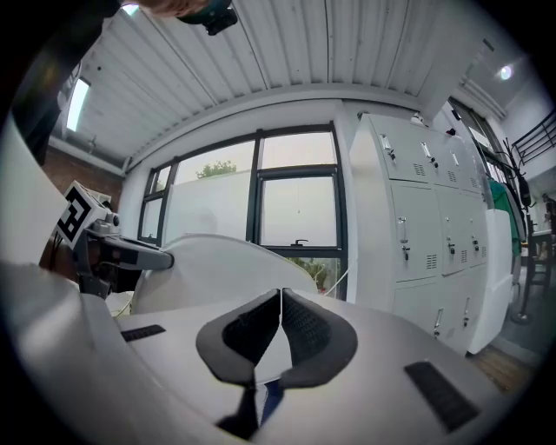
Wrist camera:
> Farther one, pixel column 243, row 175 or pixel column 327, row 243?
Pixel column 243, row 175
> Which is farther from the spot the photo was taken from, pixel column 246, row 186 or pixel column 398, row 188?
Pixel column 246, row 186
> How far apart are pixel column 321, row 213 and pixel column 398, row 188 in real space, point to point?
85 cm
